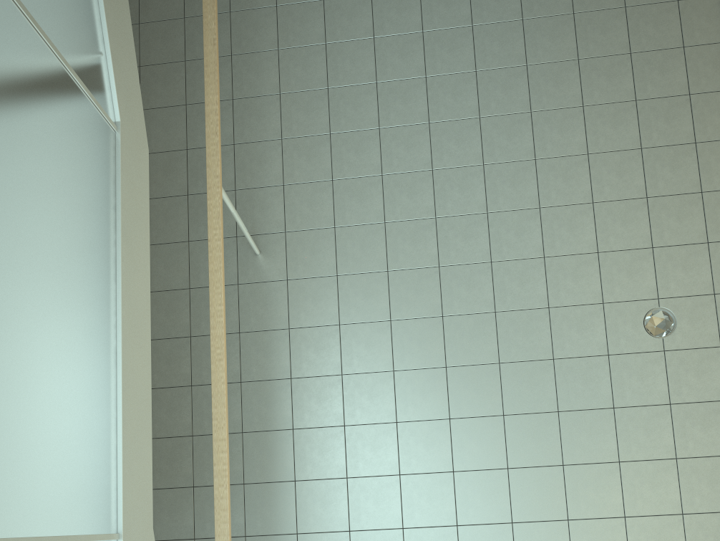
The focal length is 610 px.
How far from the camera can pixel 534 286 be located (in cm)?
388

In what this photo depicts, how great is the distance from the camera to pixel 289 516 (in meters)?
3.46

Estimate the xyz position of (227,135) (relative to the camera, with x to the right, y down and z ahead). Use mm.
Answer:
(-880, -851, 4488)

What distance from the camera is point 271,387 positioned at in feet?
12.4

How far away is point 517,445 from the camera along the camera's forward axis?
3.50 meters

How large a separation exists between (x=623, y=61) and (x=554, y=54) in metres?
0.43

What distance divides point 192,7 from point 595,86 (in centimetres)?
277

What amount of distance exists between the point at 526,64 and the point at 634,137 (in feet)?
2.75

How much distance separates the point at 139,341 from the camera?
7.75 ft

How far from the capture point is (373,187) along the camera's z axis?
13.9 feet

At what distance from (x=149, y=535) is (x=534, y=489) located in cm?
225

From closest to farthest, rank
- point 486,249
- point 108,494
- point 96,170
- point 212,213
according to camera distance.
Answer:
point 108,494 → point 96,170 → point 212,213 → point 486,249

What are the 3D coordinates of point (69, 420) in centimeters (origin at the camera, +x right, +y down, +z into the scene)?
(-89, 44, 181)

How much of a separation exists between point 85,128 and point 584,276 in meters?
2.84

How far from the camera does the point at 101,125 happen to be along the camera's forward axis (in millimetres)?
2429

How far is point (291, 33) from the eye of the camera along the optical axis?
4.73m

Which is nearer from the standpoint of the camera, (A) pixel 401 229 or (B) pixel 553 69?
(A) pixel 401 229

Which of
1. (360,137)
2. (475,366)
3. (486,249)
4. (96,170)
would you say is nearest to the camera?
(96,170)

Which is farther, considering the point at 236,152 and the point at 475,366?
the point at 236,152

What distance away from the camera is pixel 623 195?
4.05 metres

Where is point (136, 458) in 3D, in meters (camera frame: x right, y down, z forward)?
(-0.83, 0.67, 2.15)

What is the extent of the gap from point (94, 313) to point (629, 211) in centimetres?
322

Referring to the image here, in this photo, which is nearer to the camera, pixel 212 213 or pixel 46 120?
pixel 46 120
